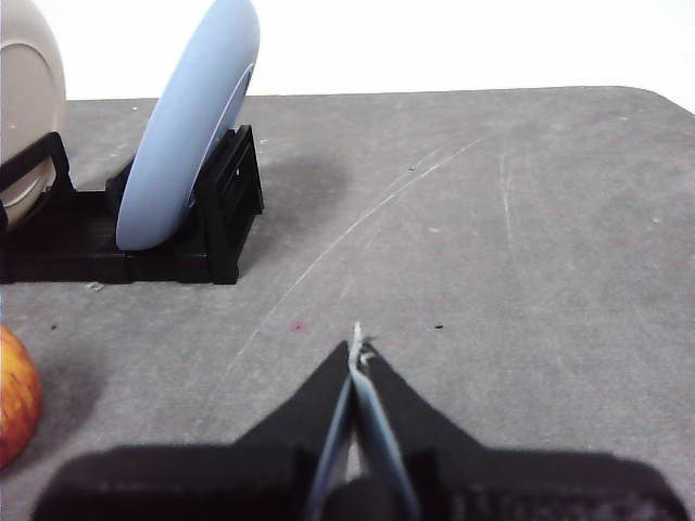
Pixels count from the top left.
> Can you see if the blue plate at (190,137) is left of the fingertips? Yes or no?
yes
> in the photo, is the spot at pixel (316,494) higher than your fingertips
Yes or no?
no
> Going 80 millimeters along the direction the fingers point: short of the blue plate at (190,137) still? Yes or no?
yes
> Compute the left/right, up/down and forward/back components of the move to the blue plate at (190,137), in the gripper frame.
left 94 millimeters, up 36 millimeters and forward 172 millimeters
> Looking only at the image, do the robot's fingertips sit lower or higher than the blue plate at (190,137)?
lower
